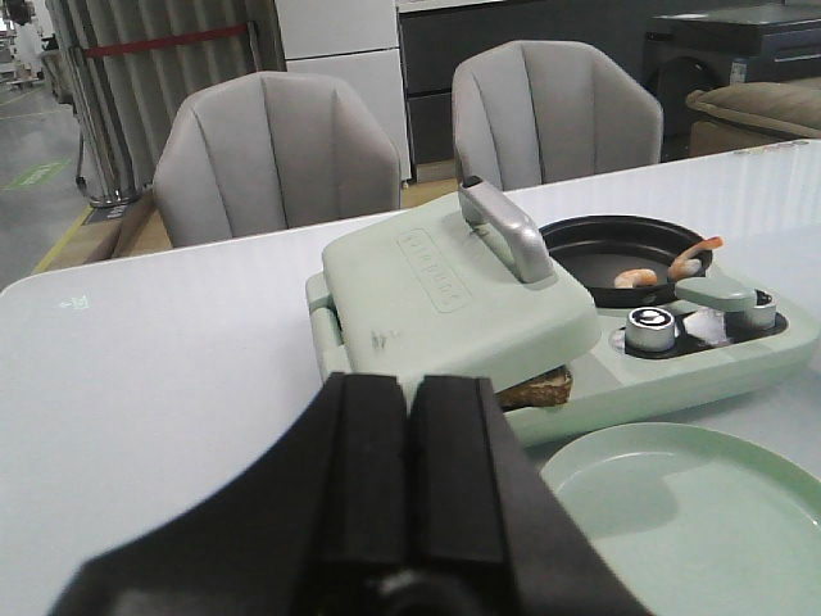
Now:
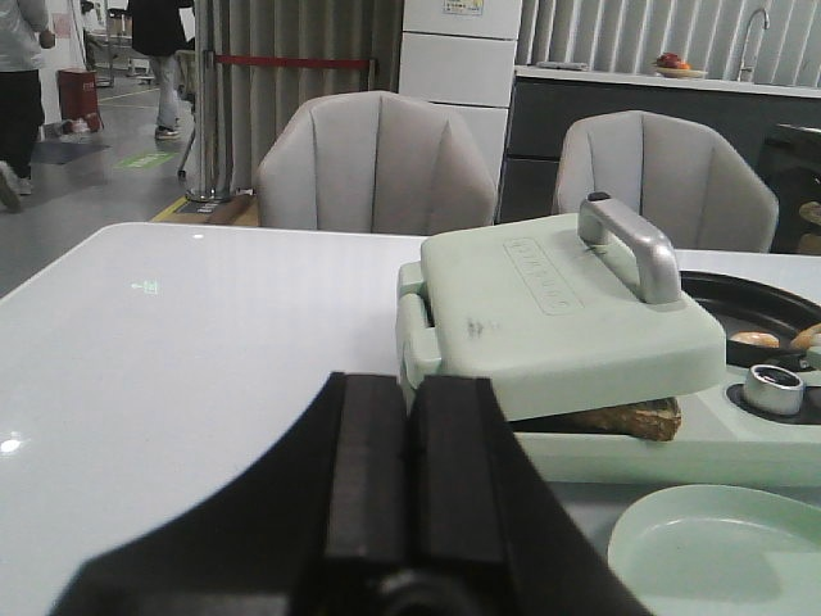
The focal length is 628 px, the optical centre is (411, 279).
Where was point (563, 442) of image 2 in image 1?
hidden
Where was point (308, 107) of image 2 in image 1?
[189, 104]
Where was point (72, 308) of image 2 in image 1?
out of view
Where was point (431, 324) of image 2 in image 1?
[342, 340]
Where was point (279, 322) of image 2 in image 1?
[204, 353]
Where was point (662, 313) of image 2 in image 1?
[538, 292]
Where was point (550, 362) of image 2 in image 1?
[448, 363]
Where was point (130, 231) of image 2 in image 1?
[34, 285]
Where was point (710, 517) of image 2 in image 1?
[613, 456]
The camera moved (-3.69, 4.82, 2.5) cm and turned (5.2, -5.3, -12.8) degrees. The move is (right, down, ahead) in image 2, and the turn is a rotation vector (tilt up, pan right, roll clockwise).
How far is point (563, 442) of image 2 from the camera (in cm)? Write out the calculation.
Match in image 1: hidden, so can't triangulate
Depth ≈ 36.7 cm
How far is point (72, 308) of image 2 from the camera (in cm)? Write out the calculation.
Match in image 1: out of view, so can't triangulate
Depth ≈ 61.3 cm
